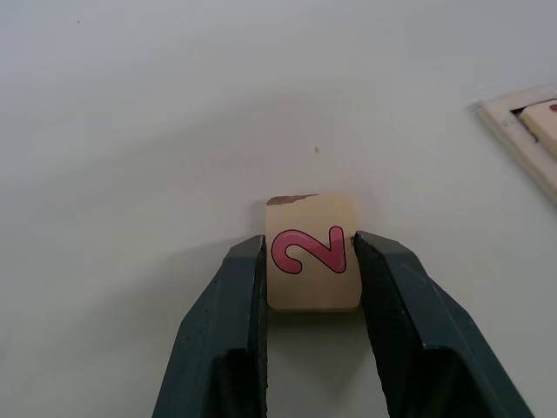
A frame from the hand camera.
Q: depth check: the spot at x=164, y=249 vs the spot at x=229, y=291, which is farther
A: The spot at x=164, y=249
Q: Now find how far the spot at x=346, y=212 is from the spot at x=342, y=315. Give it in m.
A: 0.03 meters
Q: From where this photo was taken, how far away is the spot at x=342, y=315 (m)?
A: 0.10 meters
Q: Give the depth of the spot at x=328, y=246 relative to the camera. Give it in m.
A: 0.10 meters
Q: Find the distance between the spot at x=346, y=212 and the camera. Give it in m.
A: 0.10 meters
Q: Find the depth of the spot at x=338, y=252. Give it in m.
A: 0.10 meters
Q: If I drew a straight line from the spot at x=164, y=249 to the spot at x=328, y=246, how long would it be (m)?
A: 0.05 meters
